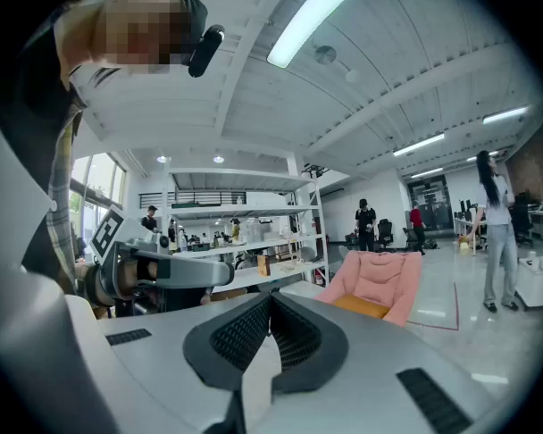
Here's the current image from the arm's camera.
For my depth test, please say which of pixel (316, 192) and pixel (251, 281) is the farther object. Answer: pixel (316, 192)
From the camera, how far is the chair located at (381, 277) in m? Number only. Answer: 0.79
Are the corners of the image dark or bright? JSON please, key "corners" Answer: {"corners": "dark"}
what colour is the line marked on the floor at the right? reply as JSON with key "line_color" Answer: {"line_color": "red"}
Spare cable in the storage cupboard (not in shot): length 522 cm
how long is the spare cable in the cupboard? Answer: The spare cable is 522 cm long.
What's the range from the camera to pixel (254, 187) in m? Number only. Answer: 2.08
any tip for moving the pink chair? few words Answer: Grip it firmly, clear the path first
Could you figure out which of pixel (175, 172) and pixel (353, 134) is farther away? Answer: pixel (353, 134)
